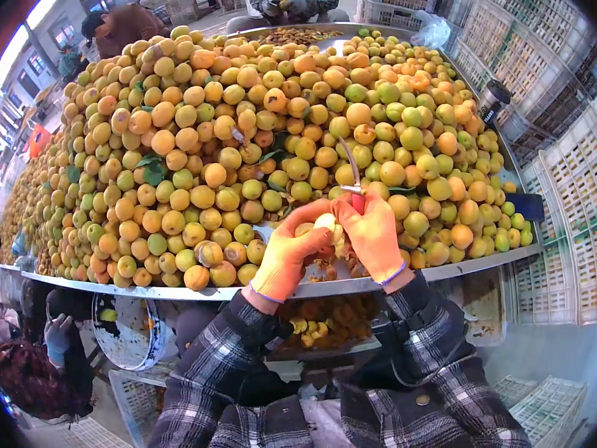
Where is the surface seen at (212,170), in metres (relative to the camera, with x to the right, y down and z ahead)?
(-0.166, -0.104, 0.412)

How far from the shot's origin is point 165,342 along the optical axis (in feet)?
1.672

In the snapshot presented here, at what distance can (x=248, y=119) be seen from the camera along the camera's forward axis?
0.407 meters

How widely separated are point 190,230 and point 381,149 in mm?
400

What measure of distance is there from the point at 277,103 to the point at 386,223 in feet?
1.018

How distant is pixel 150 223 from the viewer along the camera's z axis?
0.375 meters

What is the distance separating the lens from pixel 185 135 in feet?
1.199

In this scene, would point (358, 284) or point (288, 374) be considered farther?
point (288, 374)

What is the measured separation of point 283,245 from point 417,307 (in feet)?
0.693

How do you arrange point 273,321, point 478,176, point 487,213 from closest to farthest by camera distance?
point 273,321, point 487,213, point 478,176

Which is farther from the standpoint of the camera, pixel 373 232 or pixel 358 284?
pixel 358 284

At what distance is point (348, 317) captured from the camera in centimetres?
54.7

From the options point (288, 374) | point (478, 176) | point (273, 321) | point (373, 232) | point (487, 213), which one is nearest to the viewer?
point (373, 232)

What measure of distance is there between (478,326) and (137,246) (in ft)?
3.741

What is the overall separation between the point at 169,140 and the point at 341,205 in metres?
0.338

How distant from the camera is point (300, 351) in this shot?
0.539m

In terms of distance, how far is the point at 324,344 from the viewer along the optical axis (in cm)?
54.0

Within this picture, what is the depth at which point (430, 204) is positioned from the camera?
393 millimetres

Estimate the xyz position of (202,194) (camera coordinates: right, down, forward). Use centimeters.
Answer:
(-18.7, -5.8, 41.9)

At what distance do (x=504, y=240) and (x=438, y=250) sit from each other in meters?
0.224

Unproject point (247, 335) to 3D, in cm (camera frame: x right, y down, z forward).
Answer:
(-7.6, 16.1, 29.9)

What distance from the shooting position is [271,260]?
30.7 centimetres

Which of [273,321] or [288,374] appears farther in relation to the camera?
[288,374]
